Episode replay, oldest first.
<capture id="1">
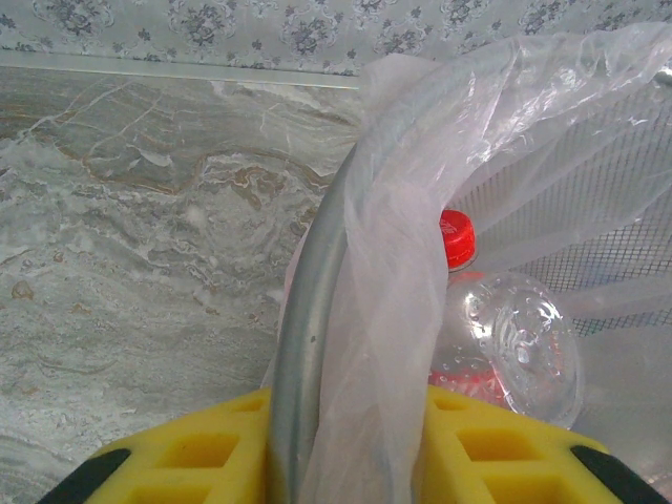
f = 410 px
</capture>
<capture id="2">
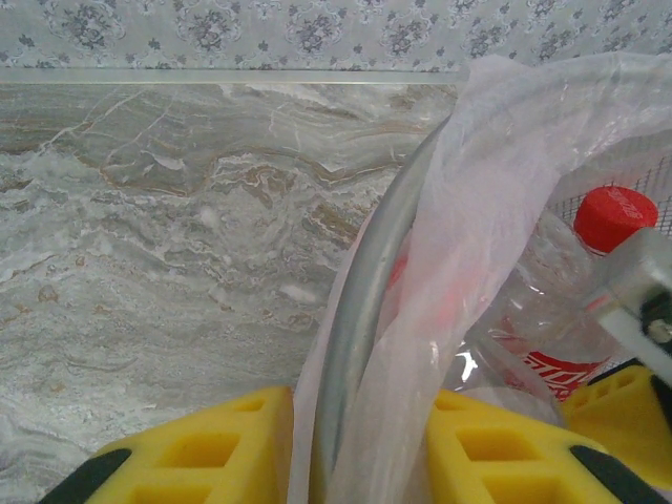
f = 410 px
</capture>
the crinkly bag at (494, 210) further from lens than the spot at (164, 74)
no
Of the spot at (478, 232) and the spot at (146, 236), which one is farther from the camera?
spot at (146, 236)
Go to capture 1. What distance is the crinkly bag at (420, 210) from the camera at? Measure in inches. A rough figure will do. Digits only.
3
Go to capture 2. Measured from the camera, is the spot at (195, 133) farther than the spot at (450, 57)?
no
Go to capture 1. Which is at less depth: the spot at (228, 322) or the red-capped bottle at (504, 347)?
red-capped bottle at (504, 347)
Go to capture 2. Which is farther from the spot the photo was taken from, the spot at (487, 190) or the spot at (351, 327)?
spot at (487, 190)
